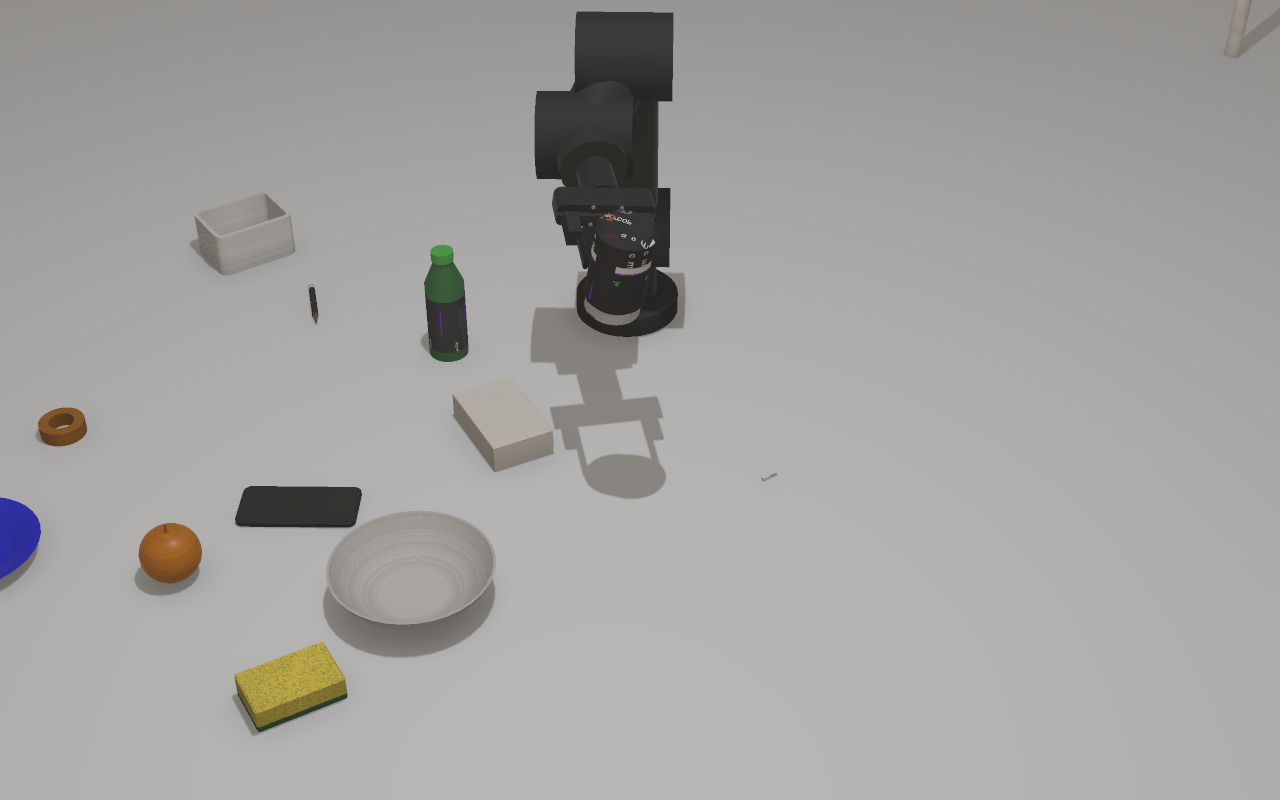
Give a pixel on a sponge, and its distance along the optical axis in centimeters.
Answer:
[290,686], 185.8 centimeters

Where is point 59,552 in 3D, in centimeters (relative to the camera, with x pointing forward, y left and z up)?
(207.4, 68.7, -18.1)

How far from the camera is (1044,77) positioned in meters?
3.089

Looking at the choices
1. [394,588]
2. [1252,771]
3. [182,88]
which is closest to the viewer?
[1252,771]

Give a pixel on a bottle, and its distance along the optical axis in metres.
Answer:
(445, 307), 2.336 metres

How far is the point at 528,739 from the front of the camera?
184.0 centimetres

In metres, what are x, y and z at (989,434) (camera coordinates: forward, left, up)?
(2.263, -0.452, -0.045)

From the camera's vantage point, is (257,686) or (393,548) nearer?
(257,686)

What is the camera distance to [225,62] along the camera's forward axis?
3127 mm

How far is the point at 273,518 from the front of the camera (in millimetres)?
2112

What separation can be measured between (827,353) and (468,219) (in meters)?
0.631

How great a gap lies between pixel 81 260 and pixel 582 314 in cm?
76.4

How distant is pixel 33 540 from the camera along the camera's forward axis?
206.3cm

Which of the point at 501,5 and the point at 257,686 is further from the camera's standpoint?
the point at 501,5

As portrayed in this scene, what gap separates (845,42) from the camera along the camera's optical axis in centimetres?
320.1

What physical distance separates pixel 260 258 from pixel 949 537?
1.110m

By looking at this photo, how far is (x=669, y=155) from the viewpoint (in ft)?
9.374

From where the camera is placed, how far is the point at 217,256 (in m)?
2.548

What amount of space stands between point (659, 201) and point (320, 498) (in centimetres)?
61.3
